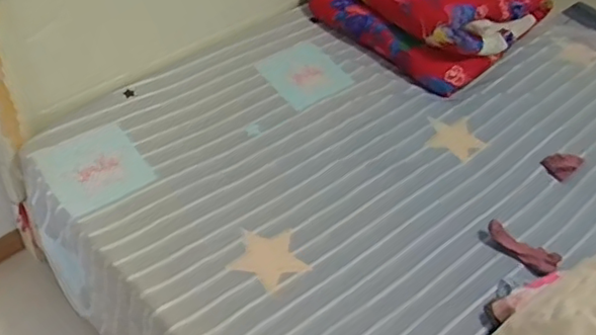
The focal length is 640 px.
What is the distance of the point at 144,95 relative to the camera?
1585 millimetres

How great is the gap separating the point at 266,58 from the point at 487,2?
1.987 feet

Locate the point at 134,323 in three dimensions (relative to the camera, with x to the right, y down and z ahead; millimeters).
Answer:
(-315, 299, 1252)

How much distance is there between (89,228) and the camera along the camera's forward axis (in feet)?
4.15

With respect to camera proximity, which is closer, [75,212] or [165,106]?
[75,212]

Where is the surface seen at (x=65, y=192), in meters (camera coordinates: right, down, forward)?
(-0.487, 0.052, 1.350)

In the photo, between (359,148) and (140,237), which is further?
(359,148)

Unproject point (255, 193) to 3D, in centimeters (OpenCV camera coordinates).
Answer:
(-10.2, 6.3, 155.4)

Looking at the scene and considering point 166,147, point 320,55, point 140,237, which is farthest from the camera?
point 320,55

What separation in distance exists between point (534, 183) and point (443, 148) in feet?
0.76

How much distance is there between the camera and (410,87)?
1691 millimetres

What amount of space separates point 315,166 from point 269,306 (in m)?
0.45

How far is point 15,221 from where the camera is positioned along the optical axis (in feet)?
5.55

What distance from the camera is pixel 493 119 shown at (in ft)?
5.49

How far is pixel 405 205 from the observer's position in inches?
58.61

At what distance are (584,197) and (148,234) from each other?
989 millimetres

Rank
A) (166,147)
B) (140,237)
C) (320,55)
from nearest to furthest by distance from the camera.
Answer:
1. (140,237)
2. (166,147)
3. (320,55)

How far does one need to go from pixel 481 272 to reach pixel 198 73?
85.6 cm

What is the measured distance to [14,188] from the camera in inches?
60.75

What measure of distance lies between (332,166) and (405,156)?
186 mm

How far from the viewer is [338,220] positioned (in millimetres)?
1471

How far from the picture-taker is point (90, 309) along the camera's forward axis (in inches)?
53.11

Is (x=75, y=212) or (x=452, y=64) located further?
(x=452, y=64)
